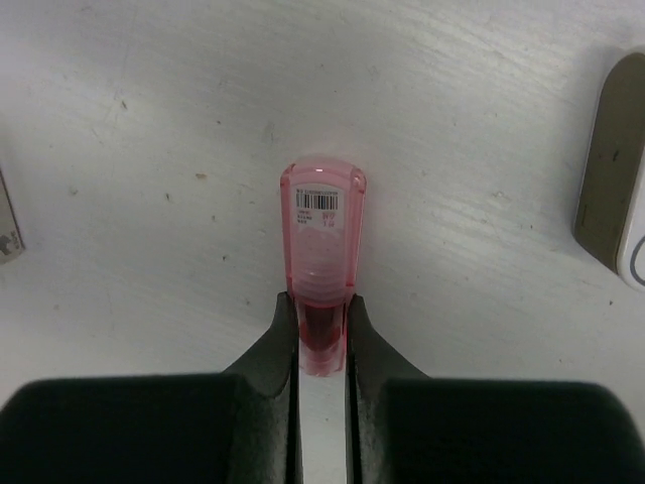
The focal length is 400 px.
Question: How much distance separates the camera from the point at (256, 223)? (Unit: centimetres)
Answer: 14.3 centimetres

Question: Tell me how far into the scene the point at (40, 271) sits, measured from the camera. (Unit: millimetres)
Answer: 160 millimetres

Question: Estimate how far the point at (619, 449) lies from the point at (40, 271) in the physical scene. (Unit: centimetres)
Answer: 19.1 centimetres

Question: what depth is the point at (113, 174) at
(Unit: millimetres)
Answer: 140 millimetres

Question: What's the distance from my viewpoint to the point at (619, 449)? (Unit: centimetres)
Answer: 3.0 centimetres

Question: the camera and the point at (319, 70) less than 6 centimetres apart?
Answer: No

